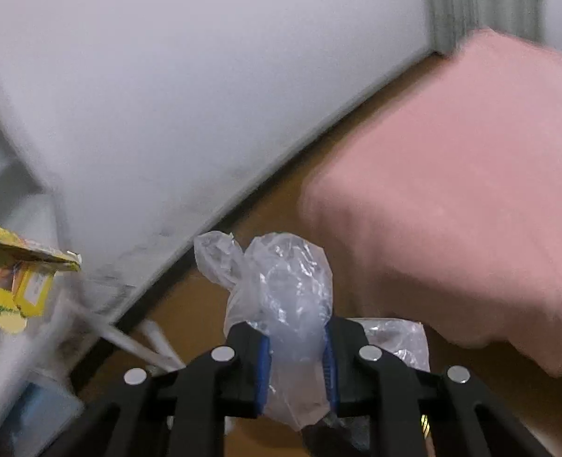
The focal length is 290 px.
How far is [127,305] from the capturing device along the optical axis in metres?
0.931

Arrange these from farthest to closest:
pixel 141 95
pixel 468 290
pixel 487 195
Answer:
1. pixel 141 95
2. pixel 487 195
3. pixel 468 290

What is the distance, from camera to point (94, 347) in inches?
33.90

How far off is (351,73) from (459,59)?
62.2cm

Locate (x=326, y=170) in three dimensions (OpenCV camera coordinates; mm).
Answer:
(94, -120, 583)

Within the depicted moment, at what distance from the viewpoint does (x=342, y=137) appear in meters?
1.406

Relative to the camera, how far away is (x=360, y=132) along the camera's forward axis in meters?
0.632

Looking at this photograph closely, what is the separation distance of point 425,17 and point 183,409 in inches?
106.44

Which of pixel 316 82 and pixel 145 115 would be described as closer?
pixel 145 115

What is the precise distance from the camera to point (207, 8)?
70.7 centimetres

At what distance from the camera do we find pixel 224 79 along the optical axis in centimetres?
88.4

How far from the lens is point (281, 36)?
0.960m

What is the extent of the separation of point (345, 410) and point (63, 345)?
1.142 metres

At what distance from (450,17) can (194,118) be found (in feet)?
7.758

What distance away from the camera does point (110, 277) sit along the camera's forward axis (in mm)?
853

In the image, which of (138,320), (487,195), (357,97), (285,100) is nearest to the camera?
(487,195)

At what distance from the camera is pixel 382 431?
4.9 centimetres

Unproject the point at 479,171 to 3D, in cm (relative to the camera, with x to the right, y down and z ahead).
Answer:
(39.3, -11.6, 46.4)

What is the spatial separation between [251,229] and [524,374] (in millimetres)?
1082

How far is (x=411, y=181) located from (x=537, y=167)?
0.326 meters

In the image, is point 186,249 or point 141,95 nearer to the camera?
point 141,95

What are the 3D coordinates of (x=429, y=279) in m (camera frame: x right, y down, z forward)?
(0.230, 0.080, 0.399)

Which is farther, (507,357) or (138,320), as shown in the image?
(138,320)
